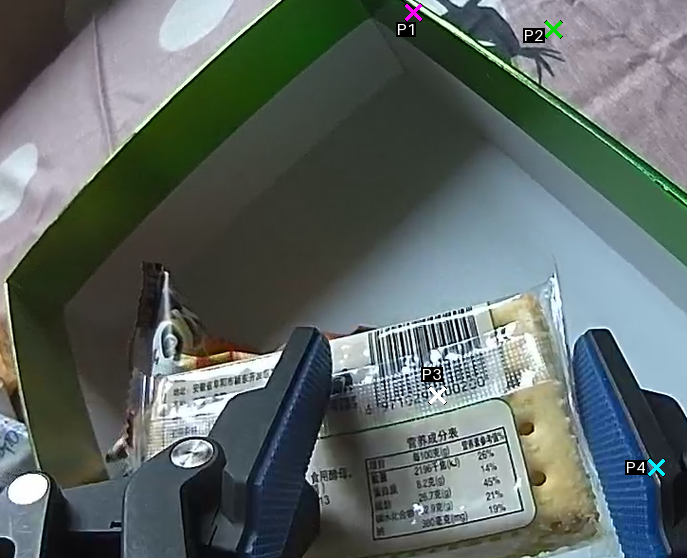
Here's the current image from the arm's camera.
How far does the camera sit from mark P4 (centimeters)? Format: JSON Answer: {"value_cm": 7.1}
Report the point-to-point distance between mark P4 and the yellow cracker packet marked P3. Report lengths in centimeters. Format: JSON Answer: {"value_cm": 5.0}
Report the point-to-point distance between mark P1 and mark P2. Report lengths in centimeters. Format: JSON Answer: {"value_cm": 9.3}
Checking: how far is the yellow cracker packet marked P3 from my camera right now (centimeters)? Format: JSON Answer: {"value_cm": 11.5}
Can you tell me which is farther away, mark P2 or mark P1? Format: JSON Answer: {"value": "mark P2"}
